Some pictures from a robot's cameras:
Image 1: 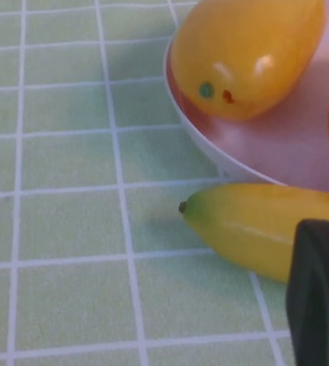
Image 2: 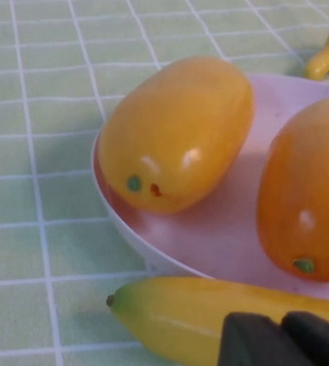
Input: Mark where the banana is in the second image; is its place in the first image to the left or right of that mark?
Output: right
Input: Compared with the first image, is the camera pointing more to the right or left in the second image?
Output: right
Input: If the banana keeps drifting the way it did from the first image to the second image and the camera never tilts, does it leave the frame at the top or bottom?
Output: bottom
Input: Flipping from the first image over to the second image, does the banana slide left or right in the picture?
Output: left
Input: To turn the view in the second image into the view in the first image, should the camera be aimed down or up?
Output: down
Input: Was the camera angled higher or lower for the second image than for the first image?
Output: higher
